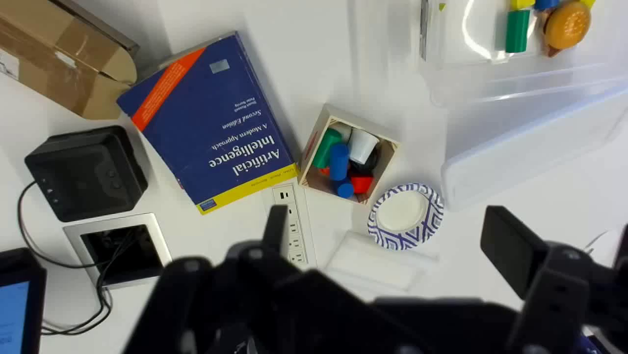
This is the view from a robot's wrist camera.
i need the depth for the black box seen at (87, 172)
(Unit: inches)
20.7 in.
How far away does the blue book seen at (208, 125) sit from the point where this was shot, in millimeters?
546 mm.
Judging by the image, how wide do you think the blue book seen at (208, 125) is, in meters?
0.182 m.
